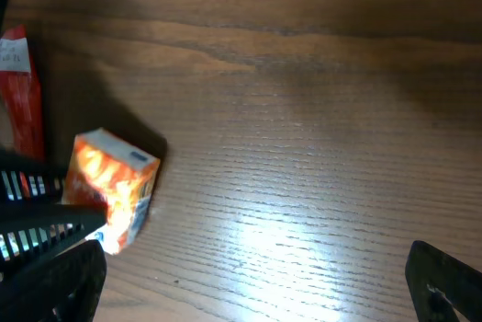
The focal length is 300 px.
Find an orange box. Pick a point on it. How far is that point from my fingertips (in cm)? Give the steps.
Where the fingertips would meet: pixel (251, 268), depth ≈ 9.5 cm
Orange box: pixel (113, 182), depth ≈ 19.0 cm
Ahead = object depth - fingertip depth = 19.0 - 9.5 = 9.5 cm
Right of the fingertips ≈ -8.9 cm
Down from the fingertips ≈ -2.0 cm
Total distance = √(ahead² + right² + down²) = √(9.5² + (-8.9)² + (-2.0)²) = 13.2 cm
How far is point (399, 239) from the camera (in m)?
0.170
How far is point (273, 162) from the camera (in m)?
0.187
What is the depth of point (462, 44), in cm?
14.8
